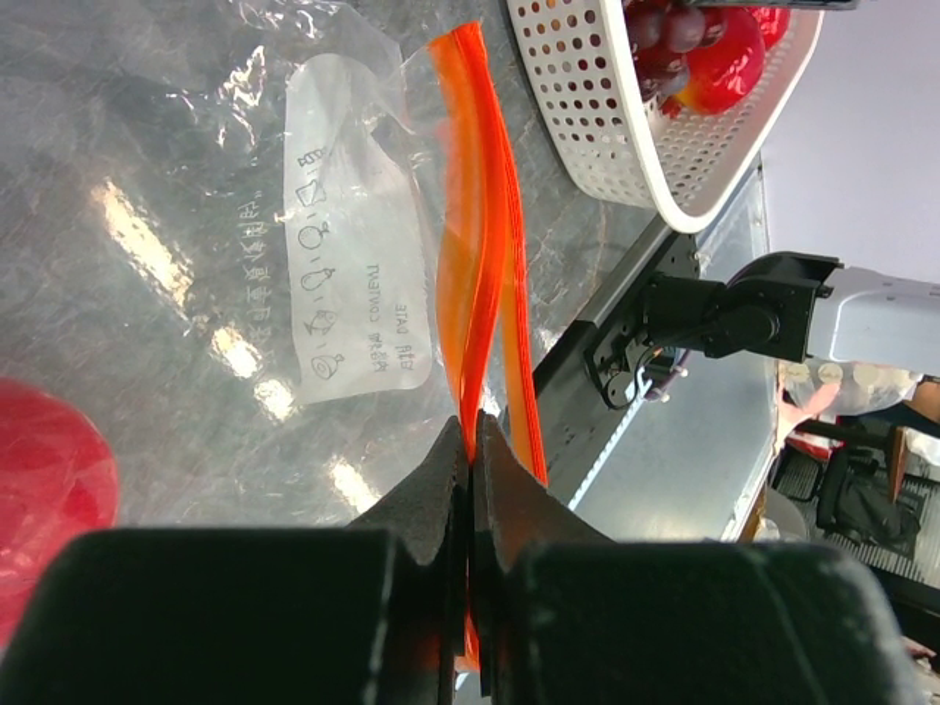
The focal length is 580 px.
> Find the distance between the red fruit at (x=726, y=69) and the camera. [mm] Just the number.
436
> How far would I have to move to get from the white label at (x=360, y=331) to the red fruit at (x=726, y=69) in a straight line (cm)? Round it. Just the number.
35
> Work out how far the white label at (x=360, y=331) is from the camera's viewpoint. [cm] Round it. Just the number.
31
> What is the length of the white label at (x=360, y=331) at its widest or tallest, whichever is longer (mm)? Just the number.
168
